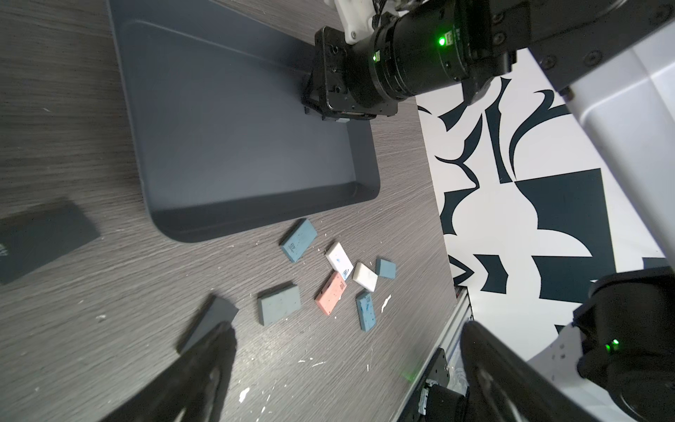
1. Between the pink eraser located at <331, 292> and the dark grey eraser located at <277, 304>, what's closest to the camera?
The dark grey eraser
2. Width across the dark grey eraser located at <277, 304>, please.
~2.8cm
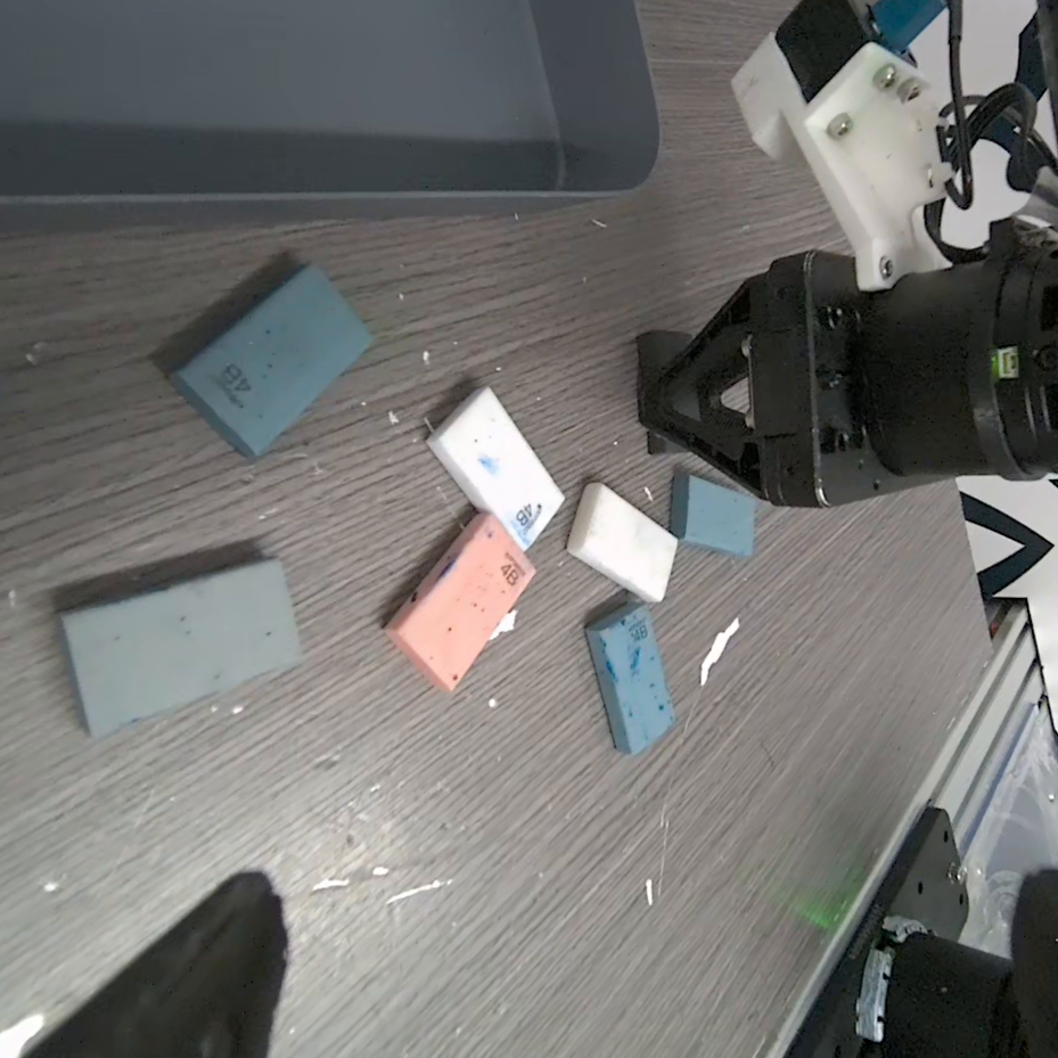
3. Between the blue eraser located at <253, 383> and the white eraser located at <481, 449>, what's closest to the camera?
The blue eraser
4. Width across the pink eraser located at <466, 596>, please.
~2.5cm
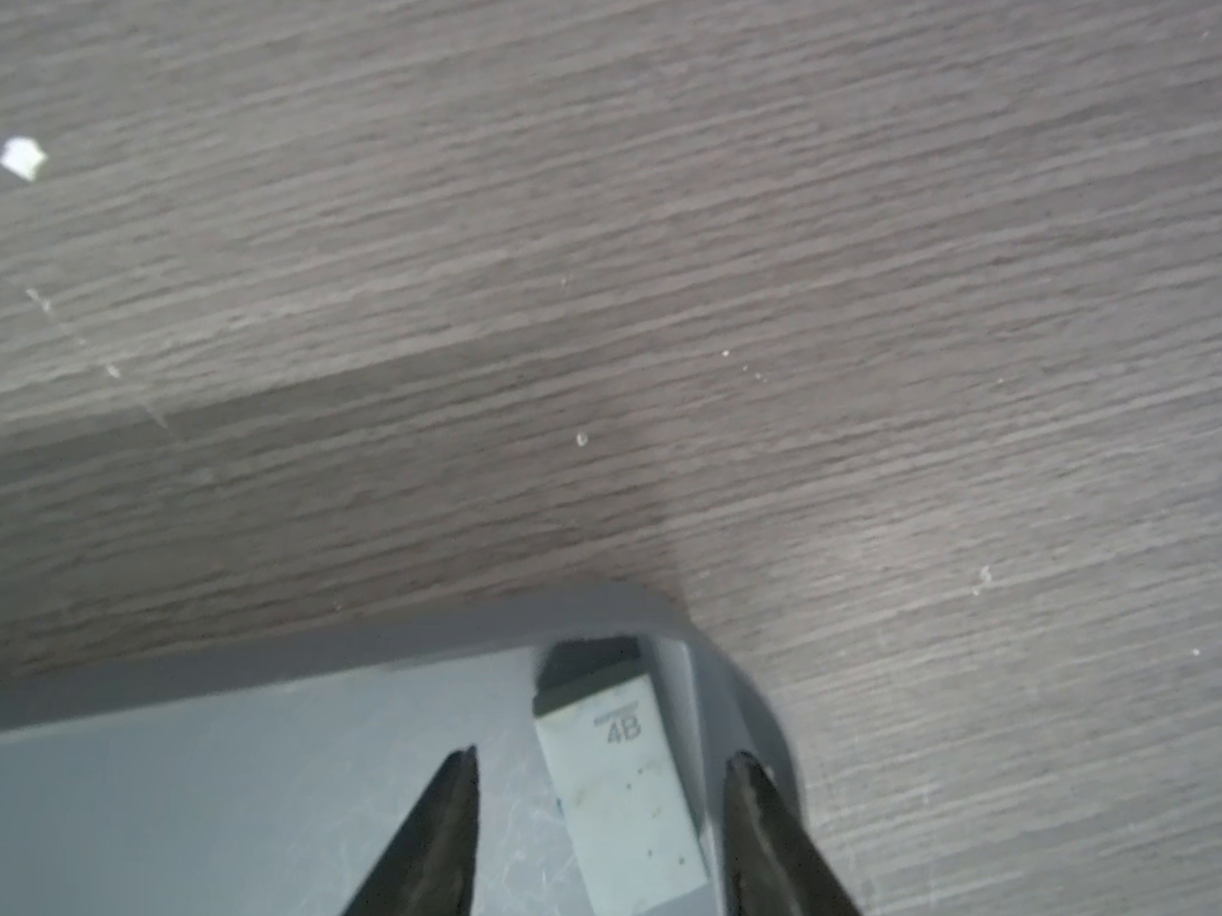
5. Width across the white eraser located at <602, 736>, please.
~2.3cm
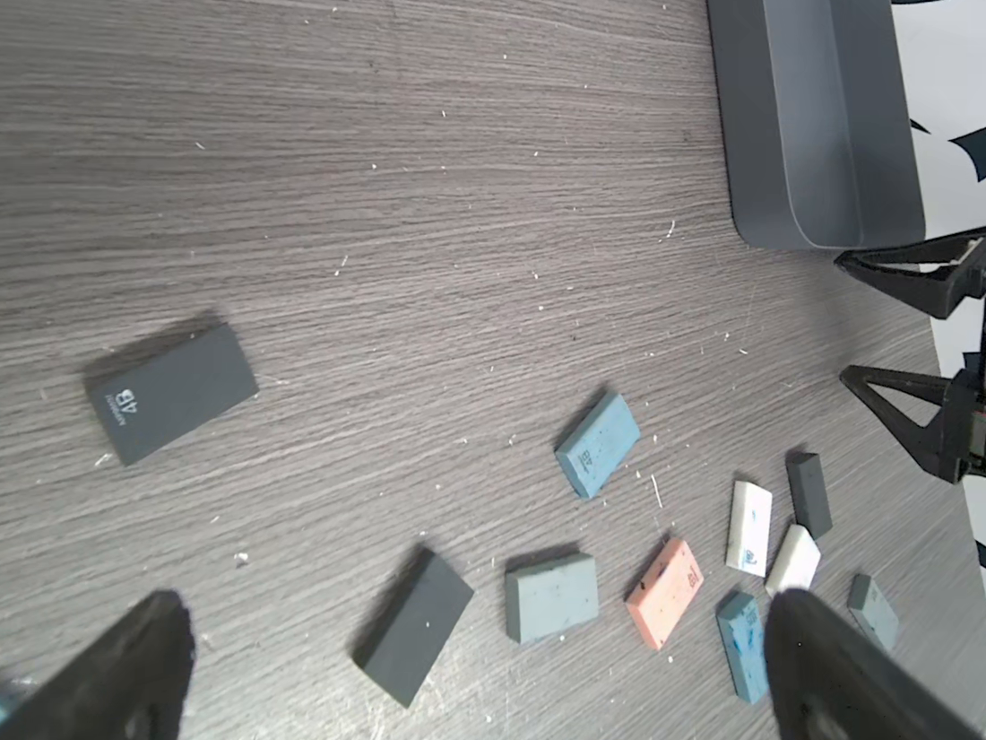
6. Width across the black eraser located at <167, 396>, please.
~2.4cm
